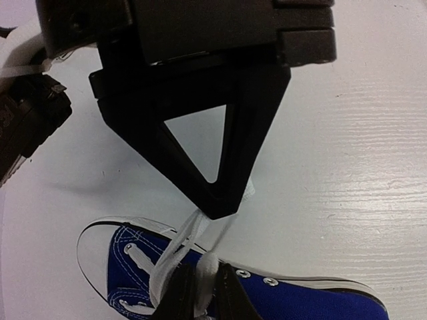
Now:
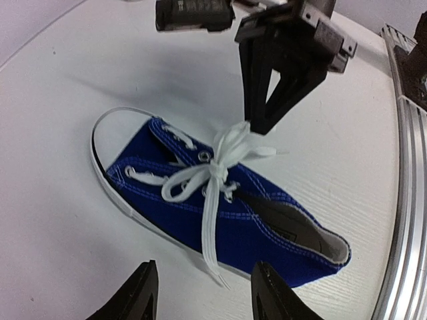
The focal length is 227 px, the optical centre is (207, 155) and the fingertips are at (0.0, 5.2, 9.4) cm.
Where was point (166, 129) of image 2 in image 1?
[128, 252]
